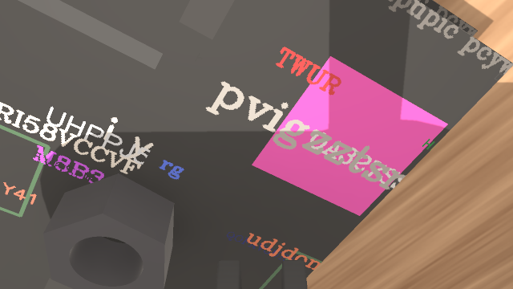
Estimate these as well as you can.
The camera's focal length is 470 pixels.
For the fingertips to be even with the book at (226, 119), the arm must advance 2 cm.
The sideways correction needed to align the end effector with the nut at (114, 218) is 4 cm to the left.
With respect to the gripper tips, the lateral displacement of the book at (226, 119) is 1 cm to the left.
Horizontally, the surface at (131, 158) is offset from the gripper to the left.
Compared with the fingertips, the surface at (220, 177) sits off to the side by 1 cm to the left.
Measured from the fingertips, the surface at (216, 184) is 3 cm away.
